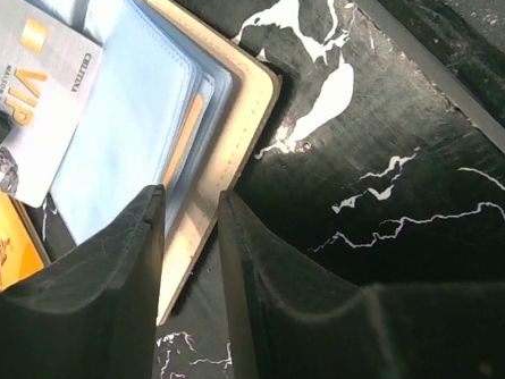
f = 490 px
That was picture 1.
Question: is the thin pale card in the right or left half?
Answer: left

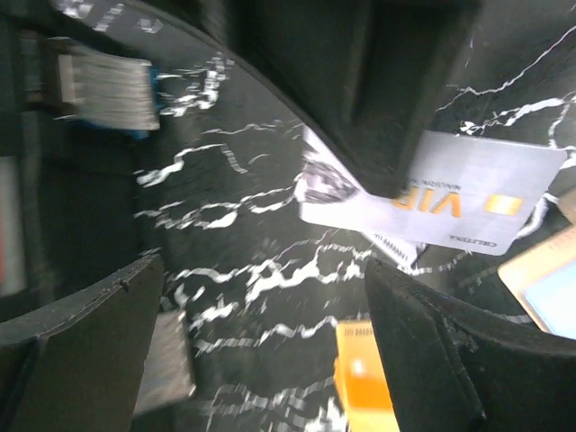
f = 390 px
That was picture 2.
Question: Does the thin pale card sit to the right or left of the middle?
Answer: right

